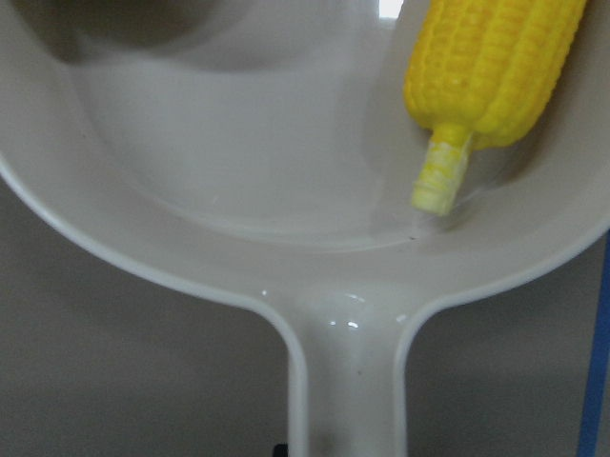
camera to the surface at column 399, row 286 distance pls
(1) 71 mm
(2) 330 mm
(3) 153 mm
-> 3
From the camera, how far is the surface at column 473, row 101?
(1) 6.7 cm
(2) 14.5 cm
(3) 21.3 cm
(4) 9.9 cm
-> 2
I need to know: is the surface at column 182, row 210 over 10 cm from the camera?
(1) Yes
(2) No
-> 1
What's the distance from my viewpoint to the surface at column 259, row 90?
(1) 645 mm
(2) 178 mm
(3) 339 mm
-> 2
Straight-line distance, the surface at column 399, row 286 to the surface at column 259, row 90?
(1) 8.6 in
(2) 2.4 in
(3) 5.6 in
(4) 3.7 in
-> 4
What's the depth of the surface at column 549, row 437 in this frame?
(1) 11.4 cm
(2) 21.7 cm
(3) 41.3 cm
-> 2
